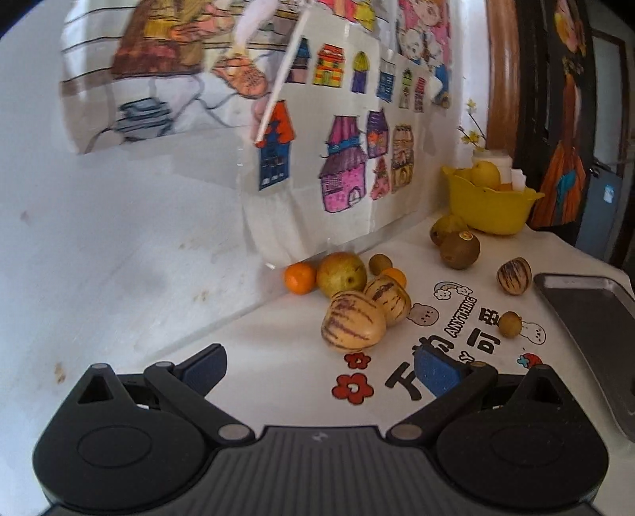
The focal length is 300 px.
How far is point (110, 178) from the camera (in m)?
0.15
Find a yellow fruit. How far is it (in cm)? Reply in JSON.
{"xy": [486, 174], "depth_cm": 41.7}
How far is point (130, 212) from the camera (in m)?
0.17
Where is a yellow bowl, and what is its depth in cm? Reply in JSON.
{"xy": [488, 210], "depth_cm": 45.6}
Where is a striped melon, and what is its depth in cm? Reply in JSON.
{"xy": [353, 325], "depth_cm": 21.8}
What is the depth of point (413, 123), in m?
0.40
